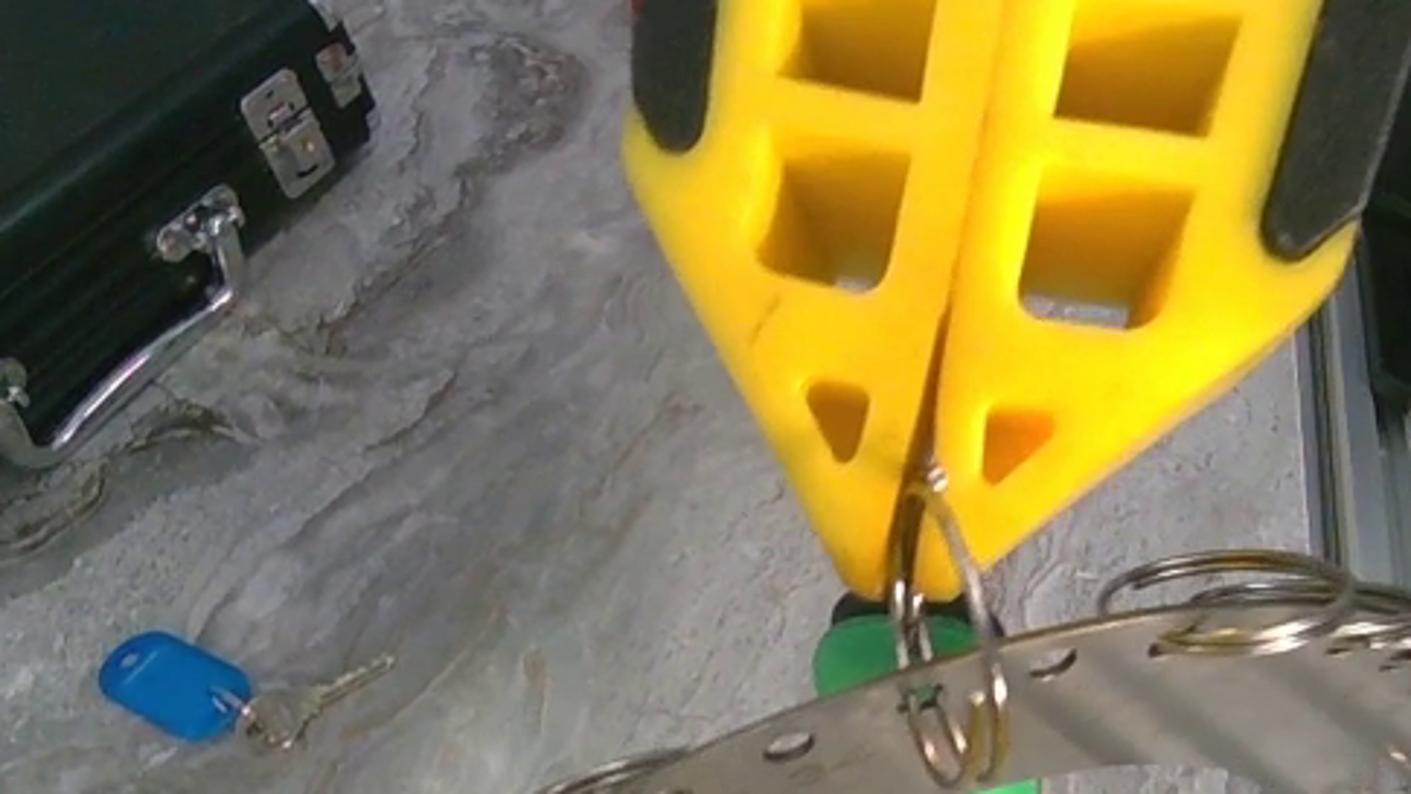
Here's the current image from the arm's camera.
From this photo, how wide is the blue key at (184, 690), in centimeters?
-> 2.2 centimeters.
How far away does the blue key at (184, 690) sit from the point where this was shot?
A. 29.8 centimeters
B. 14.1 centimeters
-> A. 29.8 centimeters
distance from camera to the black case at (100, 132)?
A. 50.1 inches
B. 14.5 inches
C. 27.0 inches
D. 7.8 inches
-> B. 14.5 inches
